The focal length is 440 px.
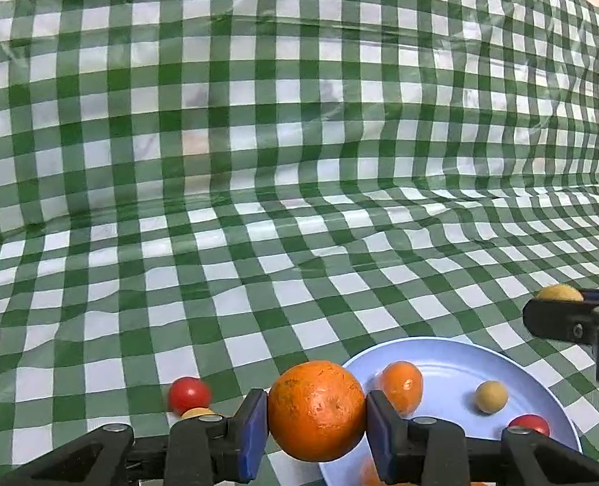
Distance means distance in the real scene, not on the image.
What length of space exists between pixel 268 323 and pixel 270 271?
85mm

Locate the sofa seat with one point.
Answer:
(155, 278)

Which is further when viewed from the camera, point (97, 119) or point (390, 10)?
point (390, 10)

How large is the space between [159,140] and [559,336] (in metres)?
0.49

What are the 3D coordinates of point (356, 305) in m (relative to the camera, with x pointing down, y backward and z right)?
(0.060, -0.421, 0.056)

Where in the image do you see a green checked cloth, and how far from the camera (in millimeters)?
(273, 108), 561 millimeters

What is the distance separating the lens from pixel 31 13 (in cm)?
40.5

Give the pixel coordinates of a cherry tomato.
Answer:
(530, 424)

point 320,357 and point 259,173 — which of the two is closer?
point 320,357

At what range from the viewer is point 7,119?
16.70 inches

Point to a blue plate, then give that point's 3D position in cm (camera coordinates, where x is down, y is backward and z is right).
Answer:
(449, 366), at (10.3, -34.4, 12.7)

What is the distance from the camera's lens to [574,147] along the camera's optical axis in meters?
0.77

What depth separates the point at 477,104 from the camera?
26.08 inches

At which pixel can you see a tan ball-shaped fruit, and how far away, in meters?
[491, 395], 0.303 meters

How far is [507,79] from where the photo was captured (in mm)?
671

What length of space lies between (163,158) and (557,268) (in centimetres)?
53.6

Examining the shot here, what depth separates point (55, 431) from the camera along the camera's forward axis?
26.2 cm

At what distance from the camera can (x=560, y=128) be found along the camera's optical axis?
738mm

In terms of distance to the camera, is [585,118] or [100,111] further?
[585,118]

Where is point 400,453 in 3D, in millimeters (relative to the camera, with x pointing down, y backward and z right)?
(49, -92, 24)

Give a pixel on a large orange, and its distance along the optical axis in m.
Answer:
(317, 410), 0.131 m

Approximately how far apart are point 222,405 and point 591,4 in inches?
41.90

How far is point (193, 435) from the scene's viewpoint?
88mm
